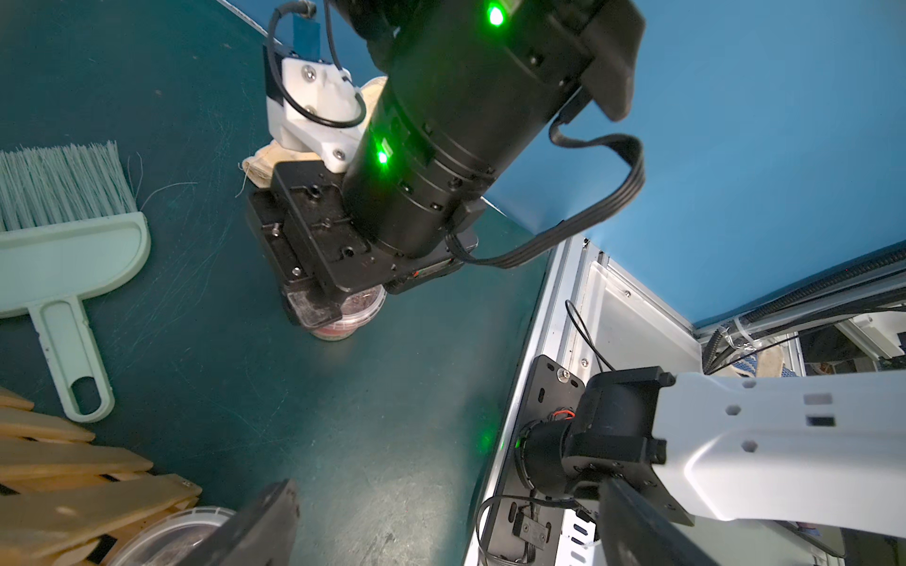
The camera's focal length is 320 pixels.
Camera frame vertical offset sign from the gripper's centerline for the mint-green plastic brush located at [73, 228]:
Up.
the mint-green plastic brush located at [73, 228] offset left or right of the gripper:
10 inches to the left.
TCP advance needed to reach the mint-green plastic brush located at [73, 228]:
6 inches.
